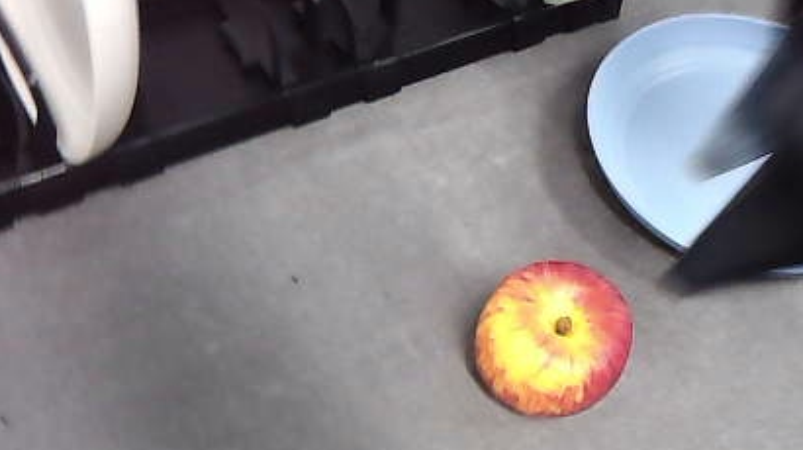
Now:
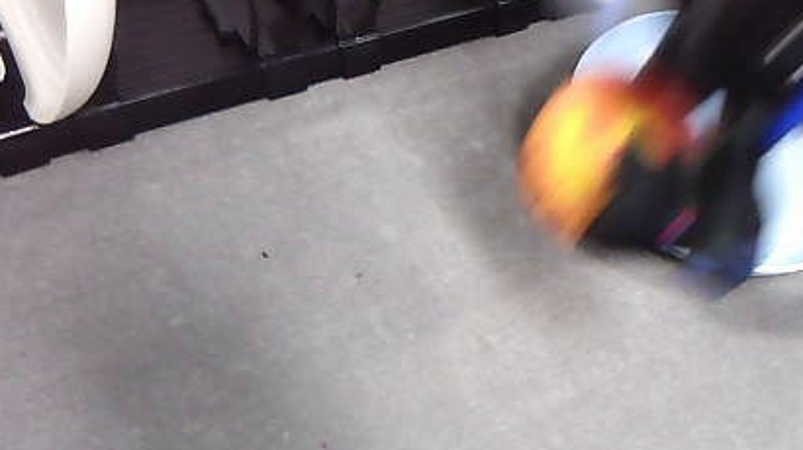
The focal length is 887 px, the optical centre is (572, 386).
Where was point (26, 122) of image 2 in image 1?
[59, 161]
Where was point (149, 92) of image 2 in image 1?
[178, 127]
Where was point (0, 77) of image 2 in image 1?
[33, 120]
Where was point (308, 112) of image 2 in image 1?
[332, 137]
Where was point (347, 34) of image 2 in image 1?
[366, 58]
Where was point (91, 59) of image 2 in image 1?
[117, 97]
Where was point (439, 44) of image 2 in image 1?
[457, 63]
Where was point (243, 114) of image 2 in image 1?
[269, 143]
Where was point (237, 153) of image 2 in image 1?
[264, 181]
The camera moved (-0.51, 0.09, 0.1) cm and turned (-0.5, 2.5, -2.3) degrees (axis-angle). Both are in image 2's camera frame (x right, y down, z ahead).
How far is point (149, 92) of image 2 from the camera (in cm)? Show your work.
In image 1: (178, 127)
Lens distortion: small
Without the rotation = (178, 127) rotated by (0.5, -2.5, 2.3) degrees = (141, 96)
Shift in x = 141 - 149 = -8 px, too small to triangulate
Estimated depth ≈ 45.7 cm
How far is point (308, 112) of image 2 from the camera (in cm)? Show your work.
In image 1: (332, 137)
Lens distortion: small
Without the rotation = (332, 137) rotated by (0.5, -2.5, 2.3) degrees = (300, 115)
Shift in x = 300 - 308 = -8 px, too small to triangulate
Estimated depth ≈ 49.9 cm
